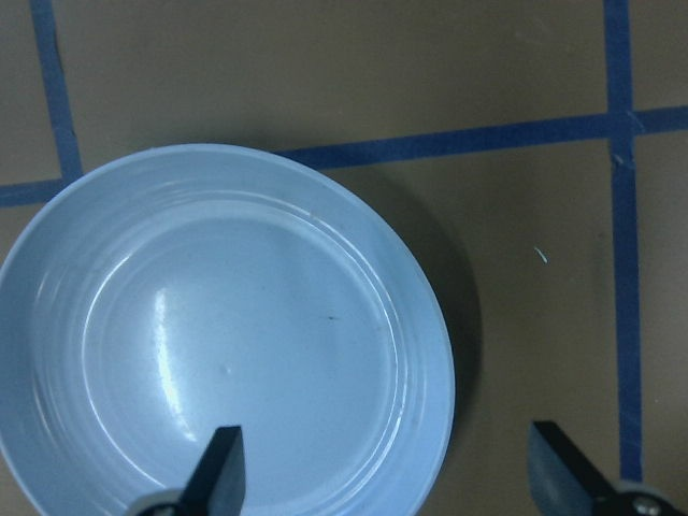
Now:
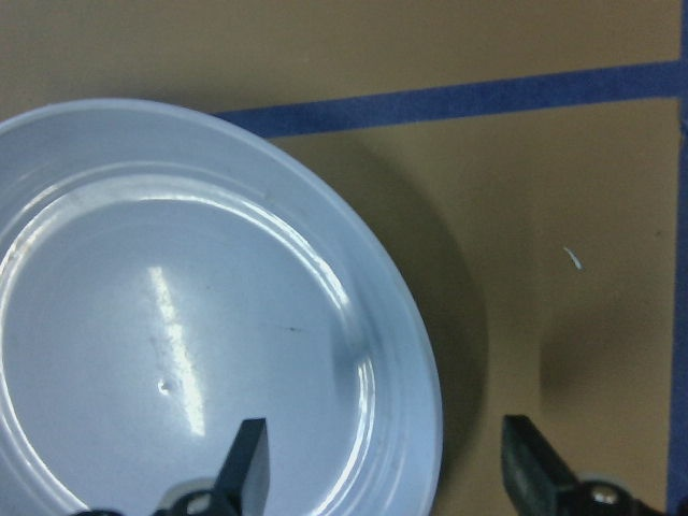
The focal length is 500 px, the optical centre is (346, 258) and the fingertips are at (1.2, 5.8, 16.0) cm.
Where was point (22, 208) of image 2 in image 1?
[109, 230]
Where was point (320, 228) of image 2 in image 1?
[356, 238]
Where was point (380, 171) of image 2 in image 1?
[396, 195]
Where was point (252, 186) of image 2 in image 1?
[300, 207]
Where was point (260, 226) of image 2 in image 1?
[306, 238]
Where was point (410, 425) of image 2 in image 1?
[427, 388]
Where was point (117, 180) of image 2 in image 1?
[190, 205]
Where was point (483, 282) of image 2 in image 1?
[476, 275]
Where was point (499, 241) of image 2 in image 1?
[487, 244]
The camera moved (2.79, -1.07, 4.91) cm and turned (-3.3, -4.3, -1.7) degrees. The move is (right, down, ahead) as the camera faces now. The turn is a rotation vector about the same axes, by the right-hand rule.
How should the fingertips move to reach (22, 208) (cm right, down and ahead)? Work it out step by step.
In image 1: (109, 230)
Lens distortion: small
Corrected for the turn = (109, 230) rotated by (3.3, 4.3, 1.7) degrees = (154, 196)
Shift in x = 154 - 22 = 132 px
Pixels from centre = 154 - 346 = -192 px
Depth = (focal length * move right - pixels from centre * move ahead) / shift = (500 * 2.79 - (-192) * 4.91) / 132 = (1395 - (-942.72)) / 132 = 2337.72 / 132 = 17.7 cm
Right of the camera = (x - centre x) * depth / focal length = (22 - 346) * 17.7 / 500 = -11.5 cm
Down from the camera = (y - centre y) * depth / focal length = (208 - 258) * 17.7 / 500 = -1.8 cm
From the fingertips = (right, down, depth) - fingertips = (-11.5, -1.8, 17.7) - (1.2, 5.8, 16.0) = (-12.7, -7.6, 1.7) cm
Between the fingers? no
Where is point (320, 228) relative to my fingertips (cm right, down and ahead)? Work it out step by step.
In image 1: (356, 238)
Lens distortion: small
Corrected for the turn = (356, 238) rotated by (3.3, 4.3, 1.7) degrees = (395, 210)
Shift in x = 395 - 320 = 75 px
Pixels from centre = 395 - 346 = 49 px
Depth = (focal length * move right - pixels from centre * move ahead) / shift = (500 * 2.79 - 49 * 4.91) / 75 = (1395 - 240.59) / 75 = 1154.41 / 75 = 15.4 cm
Right of the camera = (x - centre x) * depth / focal length = (320 - 346) * 15.4 / 500 = -0.8 cm
Down from the camera = (y - centre y) * depth / focal length = (228 - 258) * 15.4 / 500 = -0.9 cm
From the fingertips = (right, down, depth) - fingertips = (-0.8, -0.9, 15.4) - (1.2, 5.8, 16.0) = (-2.0, -6.7, -0.6) cm
Between the fingers? no
